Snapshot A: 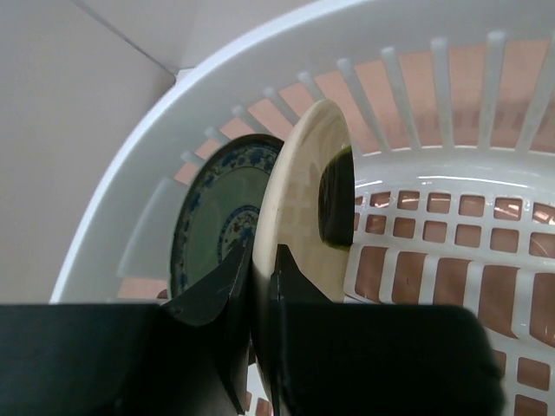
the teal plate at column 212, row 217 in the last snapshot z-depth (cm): 20.0
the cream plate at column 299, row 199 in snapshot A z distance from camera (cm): 15.1
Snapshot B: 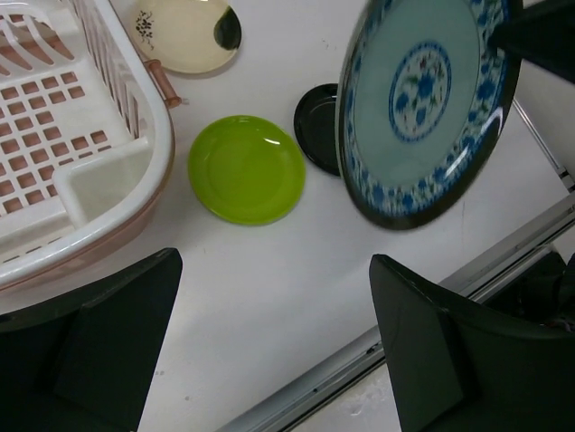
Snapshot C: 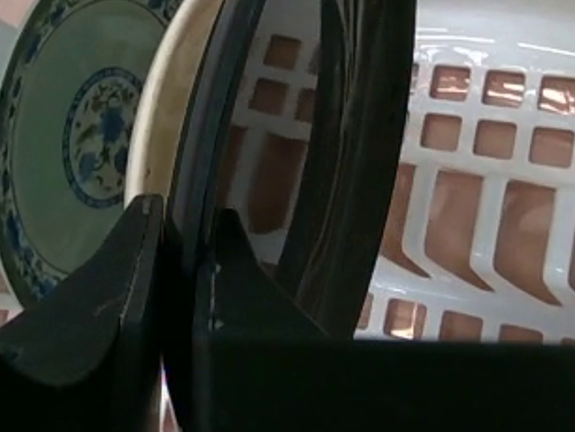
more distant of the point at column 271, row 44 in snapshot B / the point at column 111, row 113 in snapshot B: point at column 271, row 44 in snapshot B
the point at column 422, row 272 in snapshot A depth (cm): 21.1
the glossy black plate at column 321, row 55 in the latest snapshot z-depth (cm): 18.4
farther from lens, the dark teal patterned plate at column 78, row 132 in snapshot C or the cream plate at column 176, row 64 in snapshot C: dark teal patterned plate
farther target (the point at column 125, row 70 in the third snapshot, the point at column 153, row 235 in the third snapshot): point at column 125, row 70 in the third snapshot
